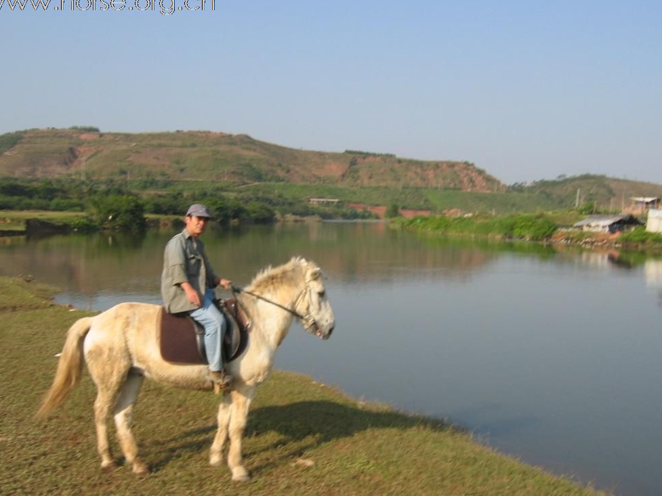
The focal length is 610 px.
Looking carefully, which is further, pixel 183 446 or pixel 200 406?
pixel 200 406

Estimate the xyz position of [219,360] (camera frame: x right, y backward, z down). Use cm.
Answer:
(-95, -519, 95)

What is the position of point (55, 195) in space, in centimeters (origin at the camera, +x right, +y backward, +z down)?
(-3386, -7539, -642)

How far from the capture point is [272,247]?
146 ft

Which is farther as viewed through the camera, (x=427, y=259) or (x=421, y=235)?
(x=421, y=235)

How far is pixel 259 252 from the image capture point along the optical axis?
39485mm

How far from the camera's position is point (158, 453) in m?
5.71

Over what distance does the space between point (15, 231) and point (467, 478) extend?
50.6 m

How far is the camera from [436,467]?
230 inches

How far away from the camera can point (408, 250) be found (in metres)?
47.3

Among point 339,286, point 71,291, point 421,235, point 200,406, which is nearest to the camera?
point 200,406

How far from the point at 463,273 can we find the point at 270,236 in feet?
95.3

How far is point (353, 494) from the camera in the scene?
16.7 feet

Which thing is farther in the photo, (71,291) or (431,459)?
(71,291)

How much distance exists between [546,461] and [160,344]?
629 cm

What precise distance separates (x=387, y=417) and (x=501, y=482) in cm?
223

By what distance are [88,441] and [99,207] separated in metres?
60.3

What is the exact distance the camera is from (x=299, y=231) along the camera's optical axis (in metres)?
70.8

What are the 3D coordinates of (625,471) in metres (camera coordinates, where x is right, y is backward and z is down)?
(4.18, -8.76, 3.18)

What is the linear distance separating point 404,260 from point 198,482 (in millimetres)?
34666

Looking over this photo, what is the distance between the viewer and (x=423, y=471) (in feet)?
18.7

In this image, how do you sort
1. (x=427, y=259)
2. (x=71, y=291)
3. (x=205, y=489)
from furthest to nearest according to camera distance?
1. (x=427, y=259)
2. (x=71, y=291)
3. (x=205, y=489)

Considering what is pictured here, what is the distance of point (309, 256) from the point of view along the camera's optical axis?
3900cm
